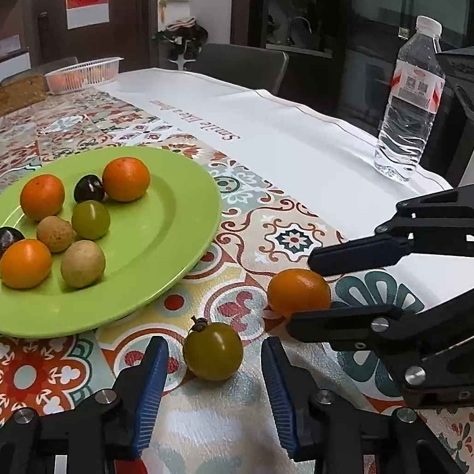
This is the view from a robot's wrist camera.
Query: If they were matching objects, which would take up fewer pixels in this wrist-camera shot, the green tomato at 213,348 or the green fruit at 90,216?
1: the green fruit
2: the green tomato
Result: 1
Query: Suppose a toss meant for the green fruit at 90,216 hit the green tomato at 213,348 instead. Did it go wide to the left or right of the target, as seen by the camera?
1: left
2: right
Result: 2
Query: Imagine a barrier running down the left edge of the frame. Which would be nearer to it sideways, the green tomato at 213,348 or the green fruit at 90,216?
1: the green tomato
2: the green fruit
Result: 2
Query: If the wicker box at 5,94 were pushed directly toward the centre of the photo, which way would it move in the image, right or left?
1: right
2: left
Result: 1
